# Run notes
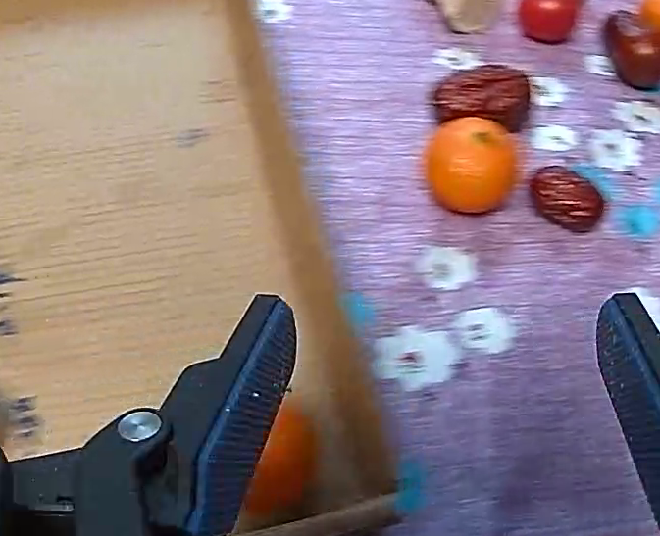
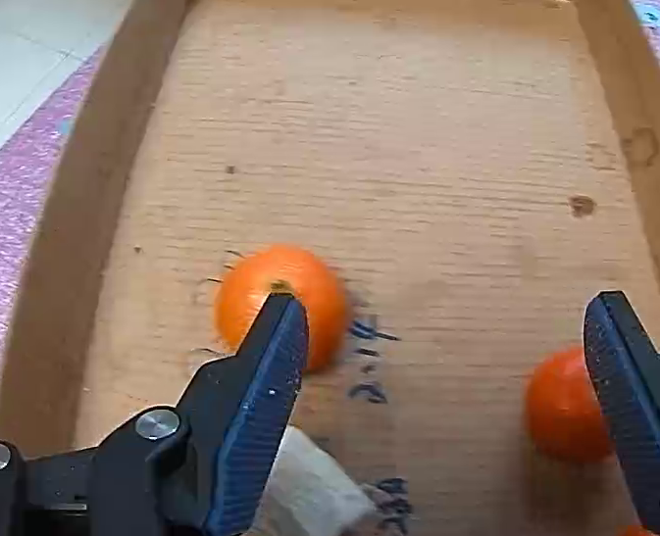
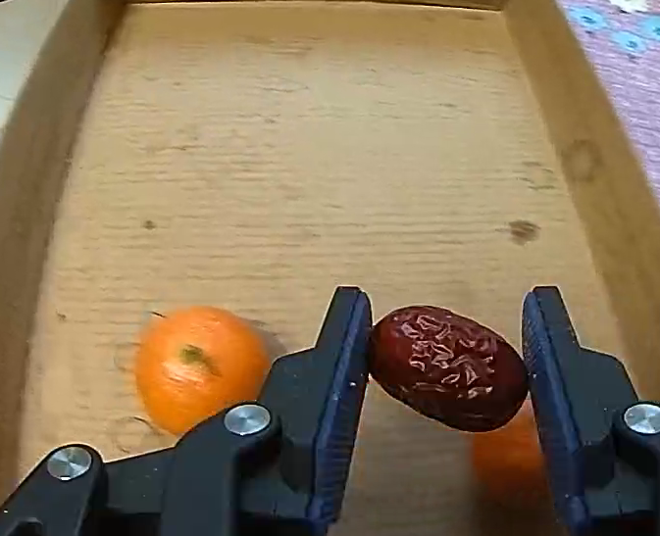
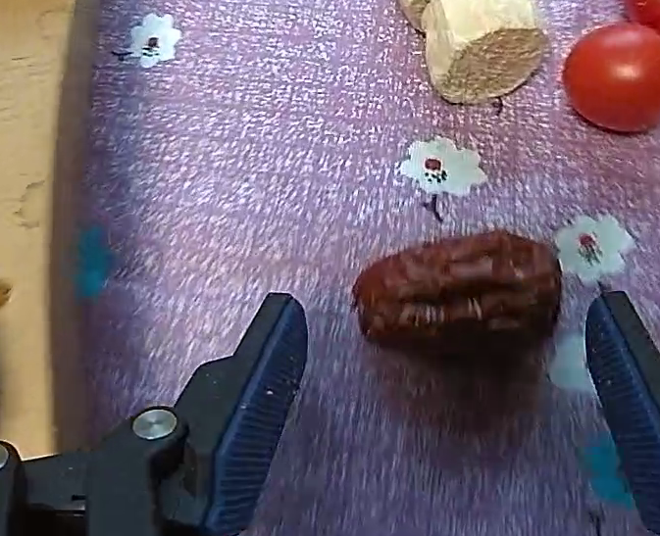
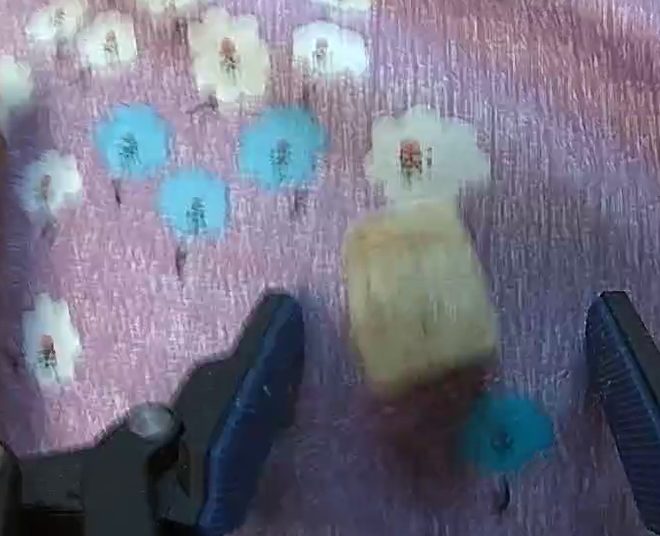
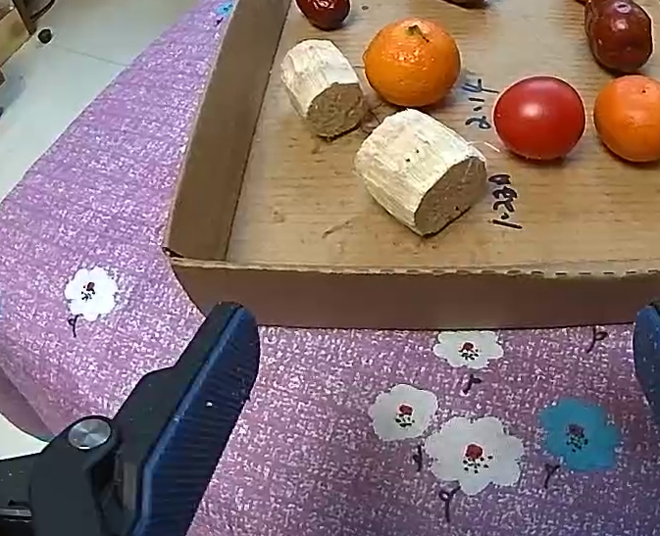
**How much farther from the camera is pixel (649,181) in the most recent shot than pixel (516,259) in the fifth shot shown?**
2.8 inches

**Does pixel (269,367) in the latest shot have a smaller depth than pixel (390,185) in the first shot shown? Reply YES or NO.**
YES

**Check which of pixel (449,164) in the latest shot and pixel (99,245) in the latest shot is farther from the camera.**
pixel (99,245) in the latest shot

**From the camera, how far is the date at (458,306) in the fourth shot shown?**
4.7 inches

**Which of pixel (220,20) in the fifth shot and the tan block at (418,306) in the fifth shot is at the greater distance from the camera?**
pixel (220,20) in the fifth shot

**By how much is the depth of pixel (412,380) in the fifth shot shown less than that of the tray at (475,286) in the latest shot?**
2.0 inches

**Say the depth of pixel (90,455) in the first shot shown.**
3.1 inches

